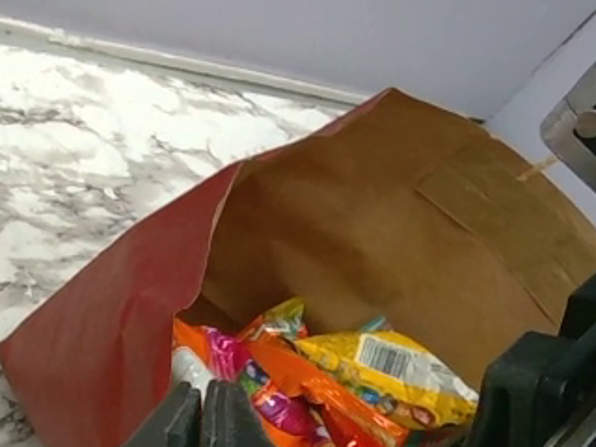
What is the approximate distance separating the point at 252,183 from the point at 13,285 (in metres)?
0.185

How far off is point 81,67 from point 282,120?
0.676 feet

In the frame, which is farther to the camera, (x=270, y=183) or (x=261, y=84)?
(x=261, y=84)

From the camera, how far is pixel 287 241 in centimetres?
45.2

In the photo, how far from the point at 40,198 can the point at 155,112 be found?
0.158 meters

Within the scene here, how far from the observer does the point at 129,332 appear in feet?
0.828

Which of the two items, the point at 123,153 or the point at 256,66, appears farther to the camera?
the point at 256,66

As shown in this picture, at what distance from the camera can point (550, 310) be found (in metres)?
0.434

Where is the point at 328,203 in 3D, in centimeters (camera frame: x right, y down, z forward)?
(1.7, -1.1, 42.7)

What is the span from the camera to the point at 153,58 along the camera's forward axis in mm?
694

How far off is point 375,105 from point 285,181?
0.085 meters

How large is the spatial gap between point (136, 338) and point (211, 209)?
52 millimetres

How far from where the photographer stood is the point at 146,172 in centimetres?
60.3

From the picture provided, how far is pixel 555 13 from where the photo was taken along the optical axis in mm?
859

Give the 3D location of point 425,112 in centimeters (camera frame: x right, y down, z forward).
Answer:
(6.2, -5.3, 37.1)

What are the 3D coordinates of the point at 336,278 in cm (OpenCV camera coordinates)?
(2.4, 3.5, 46.3)

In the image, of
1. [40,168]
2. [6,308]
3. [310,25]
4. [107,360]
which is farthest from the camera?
[310,25]

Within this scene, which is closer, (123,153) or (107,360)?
(107,360)

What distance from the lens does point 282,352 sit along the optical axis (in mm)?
417

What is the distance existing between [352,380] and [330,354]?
0.020 metres

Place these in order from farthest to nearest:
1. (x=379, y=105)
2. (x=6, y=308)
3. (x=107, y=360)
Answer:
1. (x=6, y=308)
2. (x=379, y=105)
3. (x=107, y=360)

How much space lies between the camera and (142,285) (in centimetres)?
25.9

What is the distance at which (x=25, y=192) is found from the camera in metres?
0.525
